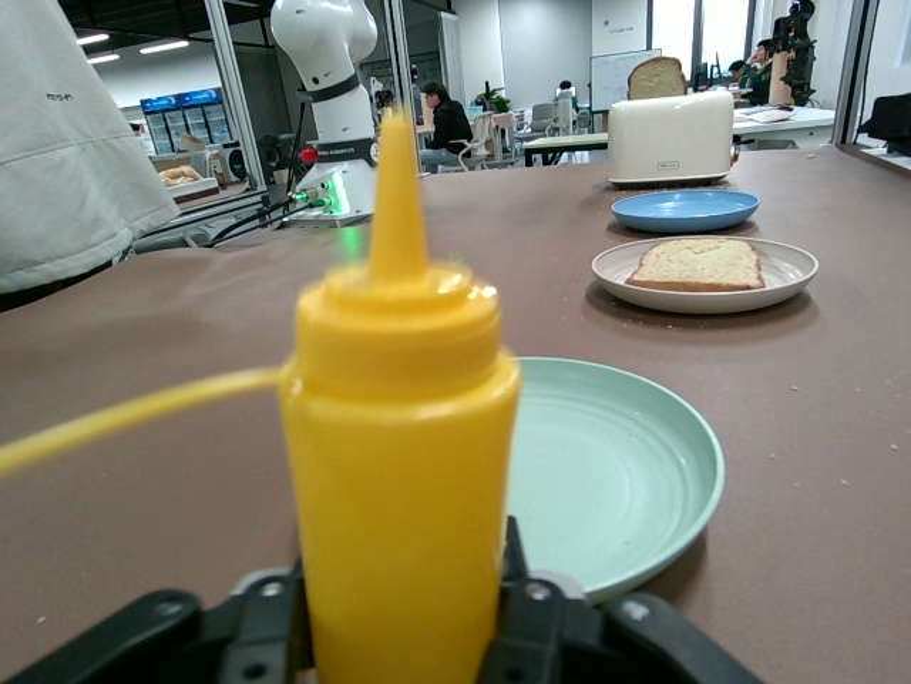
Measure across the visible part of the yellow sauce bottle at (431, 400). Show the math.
Actual size ≈ 3.9 cm
Edge pixels: (281, 400), (517, 400)
Size in the image = 517 − 281 = 236 px
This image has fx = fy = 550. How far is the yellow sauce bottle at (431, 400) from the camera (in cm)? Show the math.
Distance from the camera = focal length × actual size ÷ size in the image = 550 × 3.9 ÷ 236 = 9.1 cm
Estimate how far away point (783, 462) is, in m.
0.281
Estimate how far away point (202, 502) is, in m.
0.301
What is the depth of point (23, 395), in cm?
46.3
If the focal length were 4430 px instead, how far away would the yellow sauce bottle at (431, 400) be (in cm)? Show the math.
Distance from the camera = focal length × actual size ÷ size in the image = 4430 × 3.9 ÷ 236 = 73.2 cm
